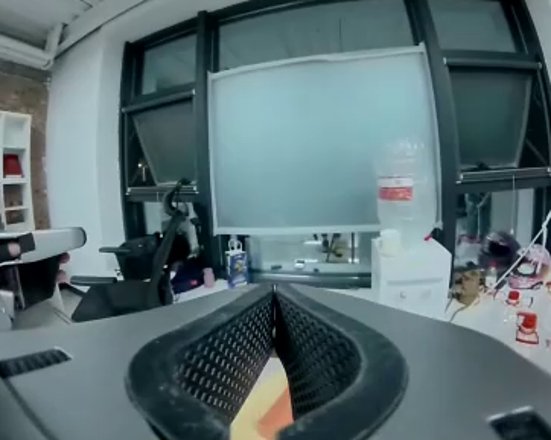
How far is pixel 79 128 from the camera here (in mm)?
1632

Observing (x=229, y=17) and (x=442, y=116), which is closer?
(x=442, y=116)

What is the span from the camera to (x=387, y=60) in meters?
1.211

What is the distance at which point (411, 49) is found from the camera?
113.3 centimetres

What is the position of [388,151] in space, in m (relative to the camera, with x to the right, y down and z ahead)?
(0.475, -0.271, 0.870)

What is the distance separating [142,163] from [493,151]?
2988 millimetres

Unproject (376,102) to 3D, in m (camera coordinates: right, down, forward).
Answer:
(0.674, -0.749, 1.305)

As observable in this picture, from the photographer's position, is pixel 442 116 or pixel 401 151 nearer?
pixel 401 151

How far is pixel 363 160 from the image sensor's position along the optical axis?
142.0 centimetres

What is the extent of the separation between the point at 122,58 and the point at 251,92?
144.0 cm

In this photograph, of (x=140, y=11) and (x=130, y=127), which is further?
(x=130, y=127)

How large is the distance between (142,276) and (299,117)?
5.518 feet

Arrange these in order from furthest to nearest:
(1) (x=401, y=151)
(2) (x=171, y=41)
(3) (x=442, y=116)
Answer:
(2) (x=171, y=41)
(3) (x=442, y=116)
(1) (x=401, y=151)

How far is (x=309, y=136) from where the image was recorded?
1469 millimetres

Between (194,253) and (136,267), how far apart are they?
1.961 feet

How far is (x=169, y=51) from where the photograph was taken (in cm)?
166.7

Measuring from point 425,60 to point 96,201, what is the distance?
277.0 cm

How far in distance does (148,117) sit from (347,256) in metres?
2.080

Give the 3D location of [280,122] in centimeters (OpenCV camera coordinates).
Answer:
(3.6, -67.0, 149.5)

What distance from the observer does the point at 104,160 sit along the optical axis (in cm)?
171.1

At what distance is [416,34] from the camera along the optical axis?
44.69 inches

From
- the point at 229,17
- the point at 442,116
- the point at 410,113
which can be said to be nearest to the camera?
the point at 442,116

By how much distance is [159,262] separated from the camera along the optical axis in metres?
1.262
